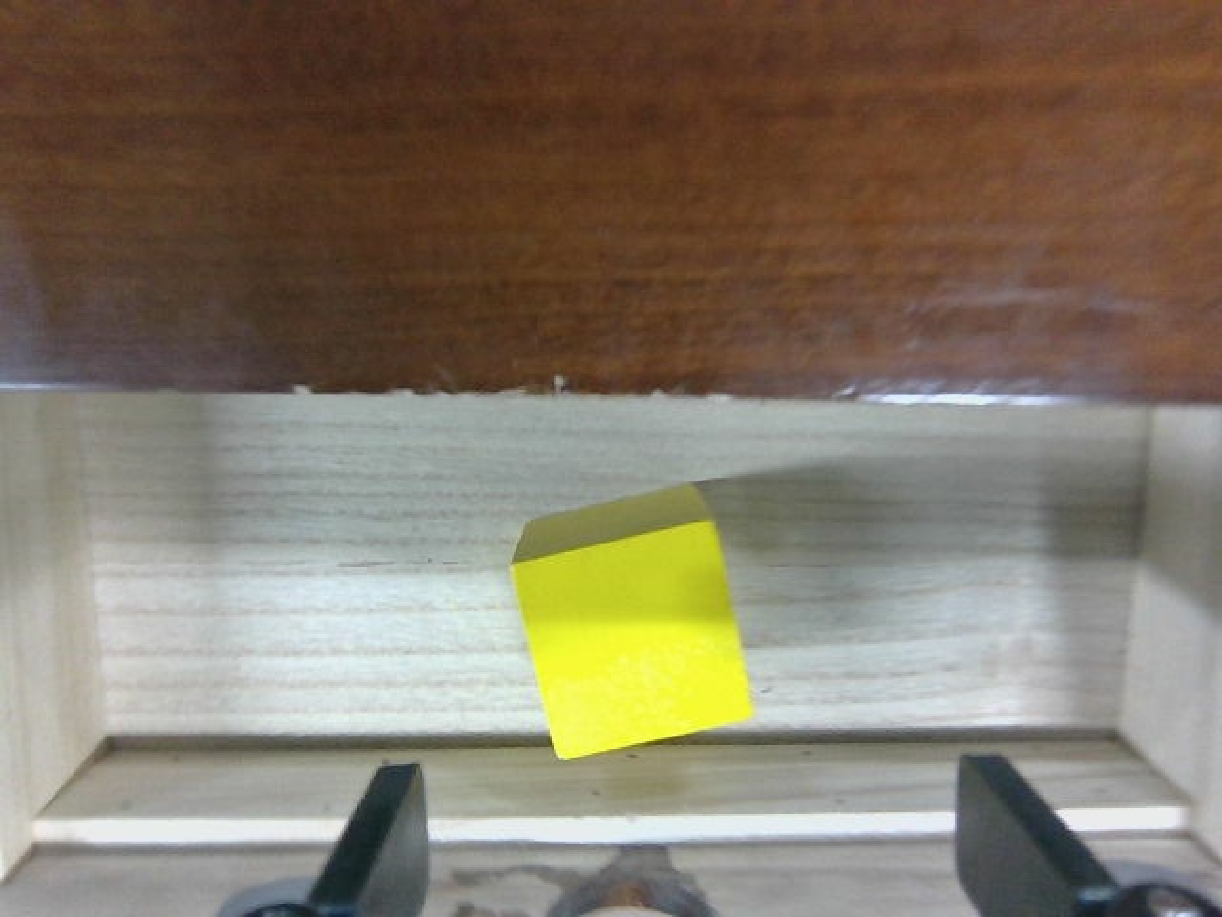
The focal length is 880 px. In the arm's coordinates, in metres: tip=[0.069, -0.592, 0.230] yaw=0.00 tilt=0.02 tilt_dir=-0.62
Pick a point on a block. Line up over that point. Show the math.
Block: at (621, 587)
Going straight down, the gripper lands at: (662, 667)
Gap right in the image ≈ -0.010 m
Gap up in the image ≈ 0.020 m
Image right, in the arm's axes = (cos(yaw), sin(yaw)) = (cos(0.00), sin(0.00)) = (1.000, 0.000)
Image up, in the arm's axes = (-sin(yaw), cos(yaw)) = (0.000, 1.000)
Move = gap right × image right + gap up × image up = -0.010 × (1.000, 0.000) + 0.020 × (0.000, 1.000) = (-0.010, 0.020) m
Target = tip + move = (0.069, -0.592) + (-0.010, 0.020) = (0.059, -0.572) m
Distance to move = √((-0.010)² + 0.020²) = 0.022 m
Lined up before the move (within 0.02 m)? 0.022 ≥ 0.02, so no
